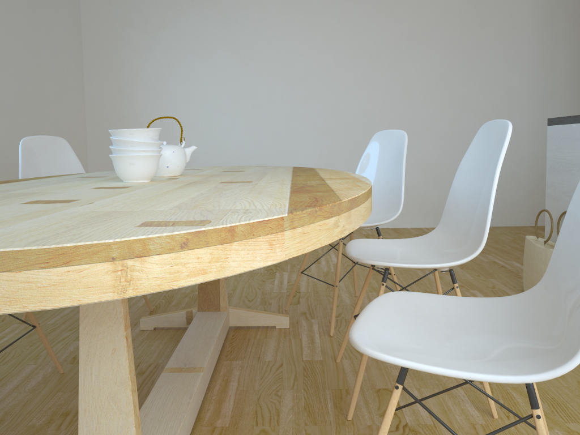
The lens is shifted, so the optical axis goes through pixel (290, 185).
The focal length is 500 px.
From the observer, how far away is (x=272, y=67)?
15.9 feet

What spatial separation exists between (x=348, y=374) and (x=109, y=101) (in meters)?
3.96

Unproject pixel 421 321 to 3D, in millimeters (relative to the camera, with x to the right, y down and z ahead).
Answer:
(275, 285, 1053)

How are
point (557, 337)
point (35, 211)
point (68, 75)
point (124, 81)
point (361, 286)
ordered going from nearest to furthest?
point (35, 211) → point (557, 337) → point (361, 286) → point (68, 75) → point (124, 81)

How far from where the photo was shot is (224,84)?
192 inches

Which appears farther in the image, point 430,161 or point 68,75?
point 430,161

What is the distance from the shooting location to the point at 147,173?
145cm

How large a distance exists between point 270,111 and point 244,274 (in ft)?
6.85

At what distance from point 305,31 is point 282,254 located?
14.4ft

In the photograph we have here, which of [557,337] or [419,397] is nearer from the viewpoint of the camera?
[557,337]

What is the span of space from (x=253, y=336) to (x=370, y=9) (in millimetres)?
3628

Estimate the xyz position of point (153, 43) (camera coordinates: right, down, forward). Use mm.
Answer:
(-1323, -1379, 4848)

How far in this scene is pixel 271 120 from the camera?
4.90 metres

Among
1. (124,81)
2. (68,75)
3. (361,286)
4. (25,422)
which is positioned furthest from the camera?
(124,81)

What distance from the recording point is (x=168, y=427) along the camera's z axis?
131 centimetres

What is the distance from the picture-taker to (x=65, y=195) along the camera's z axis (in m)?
1.08

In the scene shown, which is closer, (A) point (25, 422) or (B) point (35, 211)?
(B) point (35, 211)

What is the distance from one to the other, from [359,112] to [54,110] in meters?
2.76

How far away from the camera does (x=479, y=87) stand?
485 centimetres

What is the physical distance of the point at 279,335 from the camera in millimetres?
2195

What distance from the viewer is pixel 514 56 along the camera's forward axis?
482 cm

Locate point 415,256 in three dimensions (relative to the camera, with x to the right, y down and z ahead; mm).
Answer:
(426, 239, 1702)

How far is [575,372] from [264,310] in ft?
4.50
